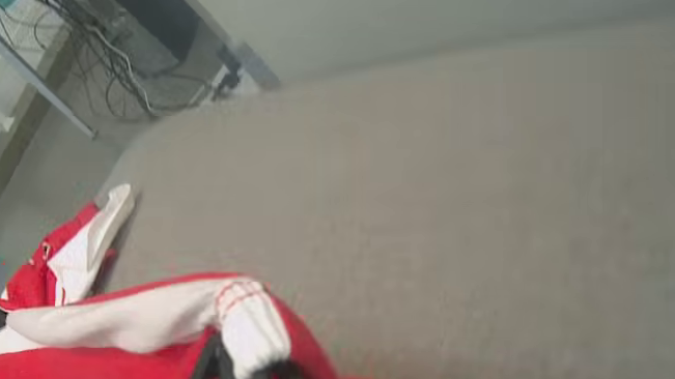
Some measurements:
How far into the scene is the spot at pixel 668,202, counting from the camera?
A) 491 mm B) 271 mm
B
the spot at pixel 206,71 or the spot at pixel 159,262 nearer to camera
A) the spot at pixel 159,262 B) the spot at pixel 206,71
A
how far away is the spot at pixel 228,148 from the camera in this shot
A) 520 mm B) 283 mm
A
